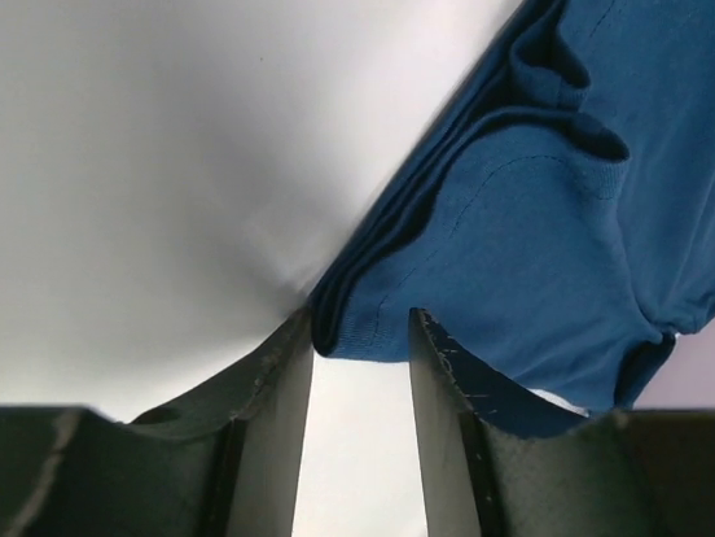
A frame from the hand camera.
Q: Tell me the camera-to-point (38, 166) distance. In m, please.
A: Approximately 0.083m.
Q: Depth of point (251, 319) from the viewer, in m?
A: I'd estimate 0.139m.
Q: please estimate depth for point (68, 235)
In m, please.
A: Its depth is about 0.093m.
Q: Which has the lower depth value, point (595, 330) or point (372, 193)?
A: point (372, 193)
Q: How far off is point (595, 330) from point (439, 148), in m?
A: My estimate is 0.264m.
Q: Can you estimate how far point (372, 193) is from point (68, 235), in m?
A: It's about 0.074m.
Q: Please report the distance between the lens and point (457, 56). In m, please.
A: Looks like 0.125m.
